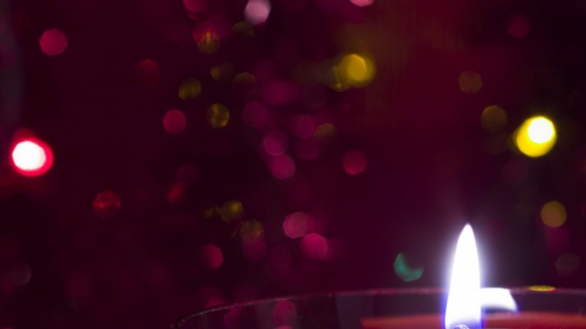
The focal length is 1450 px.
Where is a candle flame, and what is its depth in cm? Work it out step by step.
Pixel: (465, 285)
Edges: (463, 323), (468, 225)
Size in pixels = √((468 - 463)² + (323 - 225)²) = 98 px
True size ≈ 2.1 cm
Depth = focal length × true size / size in pixels = 1450 × 2.1 / 98 = 31.1 cm
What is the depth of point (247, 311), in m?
0.314
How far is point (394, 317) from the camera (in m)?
0.335
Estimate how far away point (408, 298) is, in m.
0.337
